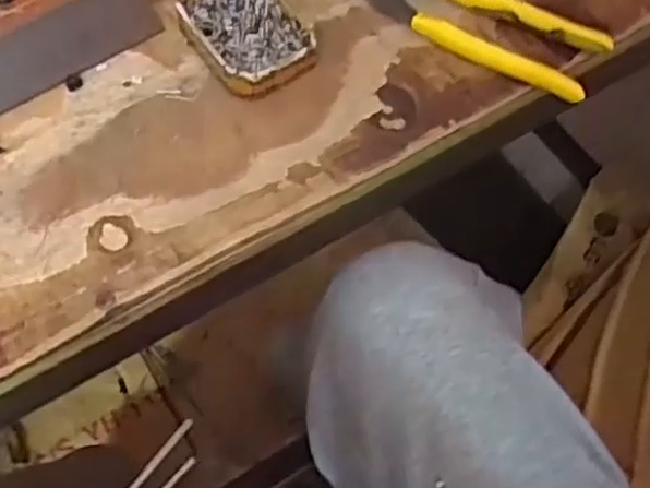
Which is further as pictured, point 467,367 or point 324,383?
point 324,383

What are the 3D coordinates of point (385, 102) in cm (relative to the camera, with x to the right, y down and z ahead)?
(3.5, -8.1, 44.0)

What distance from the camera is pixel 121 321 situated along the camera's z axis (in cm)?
39.4

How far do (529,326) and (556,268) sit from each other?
0.270ft

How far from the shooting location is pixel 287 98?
450 millimetres

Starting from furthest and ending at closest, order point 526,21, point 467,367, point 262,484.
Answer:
point 262,484, point 526,21, point 467,367

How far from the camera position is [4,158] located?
43.5 cm

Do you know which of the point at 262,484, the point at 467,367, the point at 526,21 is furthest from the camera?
the point at 262,484

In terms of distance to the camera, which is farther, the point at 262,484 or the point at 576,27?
the point at 262,484

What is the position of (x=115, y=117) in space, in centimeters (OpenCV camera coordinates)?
(-12.1, -7.3, 44.8)

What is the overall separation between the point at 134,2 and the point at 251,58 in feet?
0.290

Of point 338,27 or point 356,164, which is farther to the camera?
point 338,27

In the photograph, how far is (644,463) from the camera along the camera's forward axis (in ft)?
2.589

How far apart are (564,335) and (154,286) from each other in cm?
61.8

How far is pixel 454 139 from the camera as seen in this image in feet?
1.410

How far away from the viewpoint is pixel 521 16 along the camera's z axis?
45.7 cm

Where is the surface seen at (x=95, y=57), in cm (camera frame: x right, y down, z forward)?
(-13.7, -11.1, 46.3)

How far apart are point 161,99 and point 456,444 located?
255 mm

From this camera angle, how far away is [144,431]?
1.080 m

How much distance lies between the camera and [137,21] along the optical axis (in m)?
0.473

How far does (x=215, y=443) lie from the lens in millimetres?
1088

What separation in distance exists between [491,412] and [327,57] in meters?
0.223

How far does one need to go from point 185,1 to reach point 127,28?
4.0 centimetres
